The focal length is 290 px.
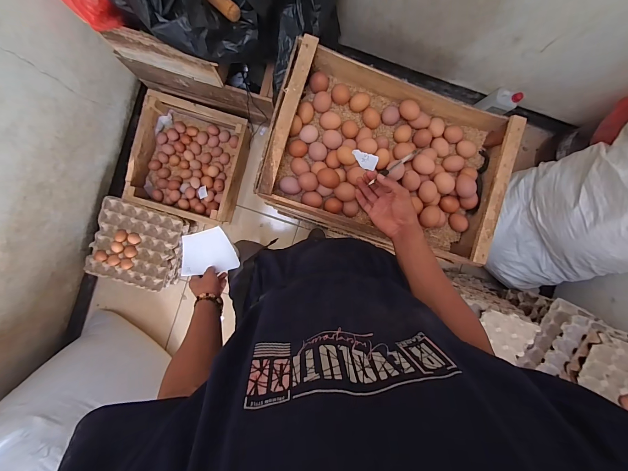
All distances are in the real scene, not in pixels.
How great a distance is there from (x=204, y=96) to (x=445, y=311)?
1136 millimetres

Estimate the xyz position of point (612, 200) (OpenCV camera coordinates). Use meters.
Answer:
(0.793, -0.092, 0.784)

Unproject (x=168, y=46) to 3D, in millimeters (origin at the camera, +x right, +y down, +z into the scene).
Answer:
(-407, -531, 828)

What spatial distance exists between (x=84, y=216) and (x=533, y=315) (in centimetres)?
164.8

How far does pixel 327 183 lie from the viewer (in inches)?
26.11

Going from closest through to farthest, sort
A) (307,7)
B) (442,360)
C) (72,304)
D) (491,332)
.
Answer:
(442,360)
(307,7)
(491,332)
(72,304)

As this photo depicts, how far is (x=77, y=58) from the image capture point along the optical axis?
34.25 inches

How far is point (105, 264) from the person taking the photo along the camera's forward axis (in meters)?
1.123

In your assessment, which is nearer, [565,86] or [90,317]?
[565,86]

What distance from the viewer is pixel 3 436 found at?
79.6cm

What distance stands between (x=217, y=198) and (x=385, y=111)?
80.9 centimetres

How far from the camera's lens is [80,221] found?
3.630 ft

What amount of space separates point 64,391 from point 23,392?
0.096m

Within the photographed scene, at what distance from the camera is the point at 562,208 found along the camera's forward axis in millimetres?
924

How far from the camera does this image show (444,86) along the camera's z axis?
133.1 cm

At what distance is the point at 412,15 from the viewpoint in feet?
3.207

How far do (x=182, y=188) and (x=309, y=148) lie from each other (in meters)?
0.769

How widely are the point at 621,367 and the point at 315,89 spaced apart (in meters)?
1.089

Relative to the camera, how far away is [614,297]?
1.104 meters

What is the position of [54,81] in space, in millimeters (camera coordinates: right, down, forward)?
(-728, -432, 828)

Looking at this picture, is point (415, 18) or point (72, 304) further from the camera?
point (72, 304)

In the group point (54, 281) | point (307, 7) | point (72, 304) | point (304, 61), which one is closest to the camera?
point (304, 61)

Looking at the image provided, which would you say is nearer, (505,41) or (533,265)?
(505,41)
